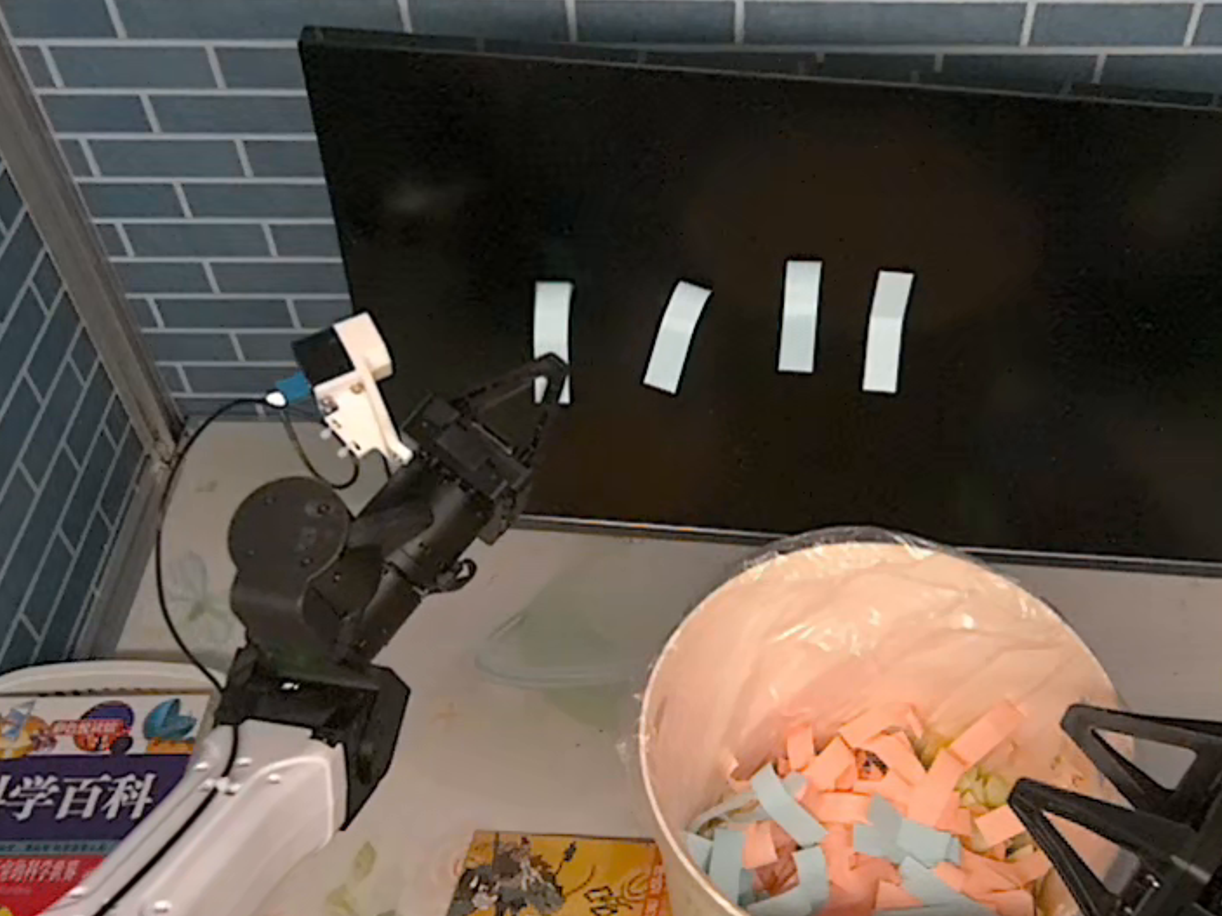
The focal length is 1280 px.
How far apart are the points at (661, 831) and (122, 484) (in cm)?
81.4
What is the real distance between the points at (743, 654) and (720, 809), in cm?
11.0
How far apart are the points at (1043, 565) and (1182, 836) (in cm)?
43.5
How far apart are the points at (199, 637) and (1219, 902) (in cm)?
85.9
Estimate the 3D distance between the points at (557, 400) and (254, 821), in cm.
29.1
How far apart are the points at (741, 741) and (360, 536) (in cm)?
33.6
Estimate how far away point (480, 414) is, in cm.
71.2
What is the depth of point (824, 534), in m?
0.750
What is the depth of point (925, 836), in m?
0.815
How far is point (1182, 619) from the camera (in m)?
1.095
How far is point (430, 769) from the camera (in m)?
1.036
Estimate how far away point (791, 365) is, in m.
0.735
